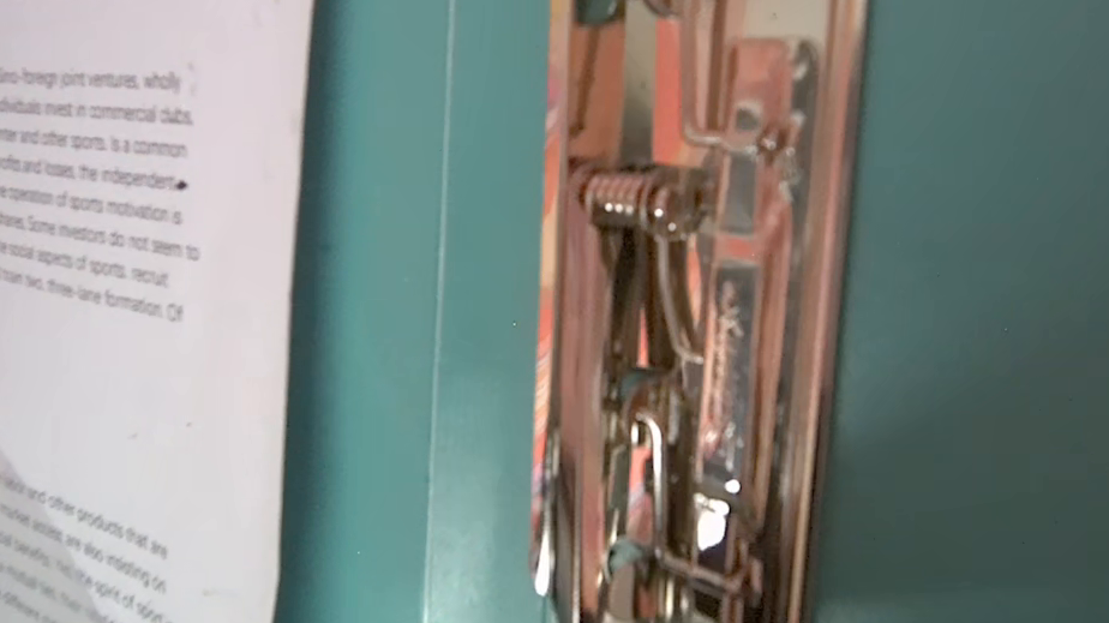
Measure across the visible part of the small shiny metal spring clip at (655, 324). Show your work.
Physical size ~ 3.3 cm
Edge pixels: (538, 315), (836, 338)
Size in pixels = sqrt((836 - 538)**2 + (338 - 315)**2) = 299 px
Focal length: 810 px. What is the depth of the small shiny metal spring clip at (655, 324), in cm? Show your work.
Distance from the camera = focal length * physical size / size in pixels = 810 * 3.3 / 299 = 8.9 cm
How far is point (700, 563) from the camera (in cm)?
9.0
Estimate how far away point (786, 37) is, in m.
0.085
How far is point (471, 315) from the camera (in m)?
0.116
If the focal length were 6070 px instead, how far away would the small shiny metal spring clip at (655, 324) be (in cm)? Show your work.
Distance from the camera = focal length * physical size / size in pixels = 6070 * 3.3 / 299 = 67.0 cm
